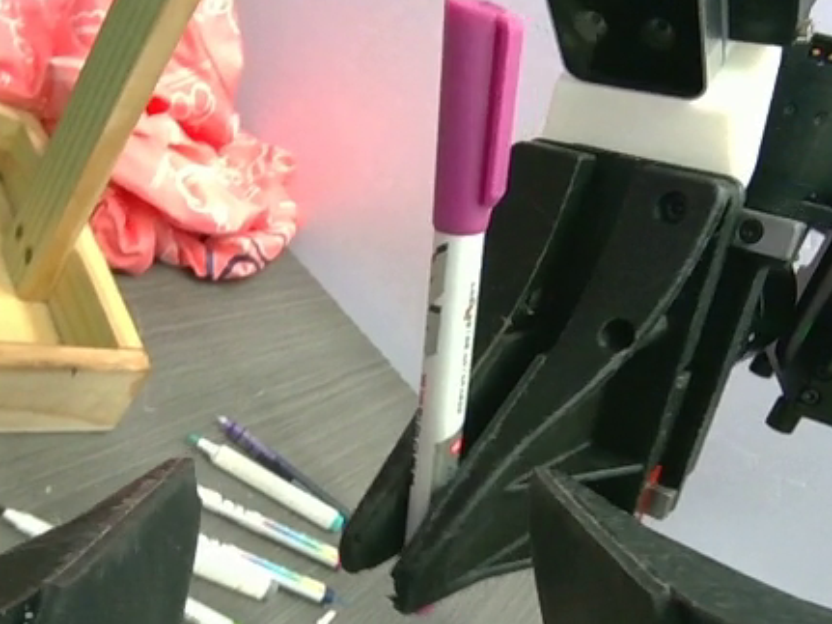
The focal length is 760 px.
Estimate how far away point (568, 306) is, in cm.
20.5
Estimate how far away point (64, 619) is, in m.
0.086
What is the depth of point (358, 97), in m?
0.720
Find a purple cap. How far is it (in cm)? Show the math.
Pixel: (481, 39)
Opposite edges: (471, 231), (484, 2)
Size in pixels = √((484 - 471)² + (231 - 2)²) = 229 px
Physical size ≈ 3.9 cm
Depth = focal length · physical size / size in pixels = 760 · 3.9 / 229 = 12.9 cm
